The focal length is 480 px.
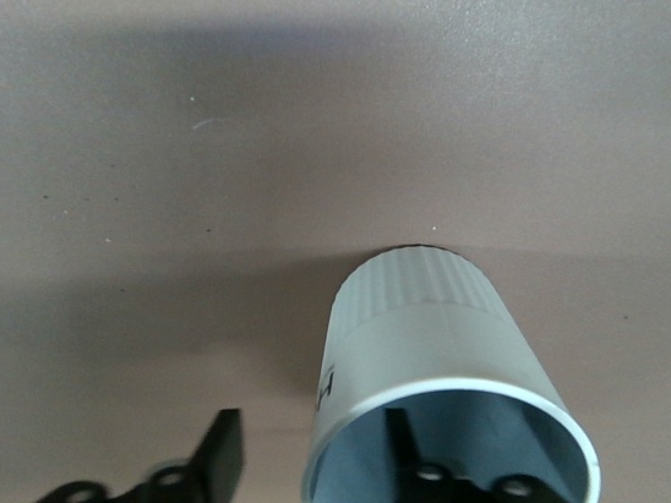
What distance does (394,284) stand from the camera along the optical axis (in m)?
0.17

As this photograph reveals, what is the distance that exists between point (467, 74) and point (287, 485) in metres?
0.23

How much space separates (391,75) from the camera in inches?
6.94

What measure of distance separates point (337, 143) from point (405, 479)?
0.406ft

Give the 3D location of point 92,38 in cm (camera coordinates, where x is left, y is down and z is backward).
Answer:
(9.1, -8.0, -17.8)

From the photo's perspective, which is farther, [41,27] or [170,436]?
[170,436]

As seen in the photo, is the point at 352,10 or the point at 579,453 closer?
the point at 579,453

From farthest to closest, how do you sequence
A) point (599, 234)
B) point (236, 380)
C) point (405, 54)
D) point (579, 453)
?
1. point (236, 380)
2. point (599, 234)
3. point (405, 54)
4. point (579, 453)

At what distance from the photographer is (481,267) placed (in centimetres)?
20.4

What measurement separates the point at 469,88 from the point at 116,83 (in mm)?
135

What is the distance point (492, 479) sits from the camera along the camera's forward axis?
0.543ft

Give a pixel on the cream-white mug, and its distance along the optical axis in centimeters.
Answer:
(440, 384), 11.5 centimeters

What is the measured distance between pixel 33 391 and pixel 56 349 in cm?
3.3

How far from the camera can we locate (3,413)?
0.839 feet

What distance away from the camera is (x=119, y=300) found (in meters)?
0.22

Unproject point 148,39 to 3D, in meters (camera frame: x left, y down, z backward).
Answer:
(0.069, -0.079, -0.177)

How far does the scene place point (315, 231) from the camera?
0.664 ft

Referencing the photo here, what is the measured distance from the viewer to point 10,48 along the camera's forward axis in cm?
18.2
